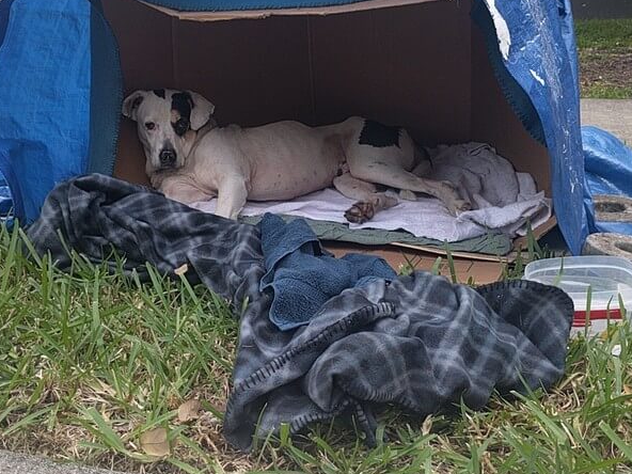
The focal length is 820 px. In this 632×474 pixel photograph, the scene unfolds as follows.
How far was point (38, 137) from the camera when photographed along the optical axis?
3.19 m

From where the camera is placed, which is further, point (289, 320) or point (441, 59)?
point (441, 59)

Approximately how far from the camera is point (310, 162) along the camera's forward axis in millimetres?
3891

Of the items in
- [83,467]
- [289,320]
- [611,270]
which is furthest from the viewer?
[611,270]

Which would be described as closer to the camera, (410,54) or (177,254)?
(177,254)

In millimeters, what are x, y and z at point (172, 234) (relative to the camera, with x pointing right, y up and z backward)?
(-497, 10, -2821)

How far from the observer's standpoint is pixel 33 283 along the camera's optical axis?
2.58 metres

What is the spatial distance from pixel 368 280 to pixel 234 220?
1031 mm

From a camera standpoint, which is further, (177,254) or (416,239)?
(416,239)

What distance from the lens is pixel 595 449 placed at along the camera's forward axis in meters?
1.78

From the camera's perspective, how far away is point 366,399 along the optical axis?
1819 mm

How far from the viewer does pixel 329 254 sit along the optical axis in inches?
110

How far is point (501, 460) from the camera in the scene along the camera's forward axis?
5.76ft

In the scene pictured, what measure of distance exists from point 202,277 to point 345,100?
85.9 inches

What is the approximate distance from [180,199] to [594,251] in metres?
1.74

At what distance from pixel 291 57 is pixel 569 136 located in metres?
2.16

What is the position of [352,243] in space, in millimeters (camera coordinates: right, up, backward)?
(144, -26, -3233)

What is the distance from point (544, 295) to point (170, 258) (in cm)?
120

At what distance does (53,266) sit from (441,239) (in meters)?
1.43

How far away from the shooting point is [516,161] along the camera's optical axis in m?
3.87

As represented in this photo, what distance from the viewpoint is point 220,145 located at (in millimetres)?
3604

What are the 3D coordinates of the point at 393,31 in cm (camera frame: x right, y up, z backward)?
(40, 106, -422)

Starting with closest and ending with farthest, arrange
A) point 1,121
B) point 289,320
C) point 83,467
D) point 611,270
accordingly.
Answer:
point 83,467 < point 289,320 < point 611,270 < point 1,121
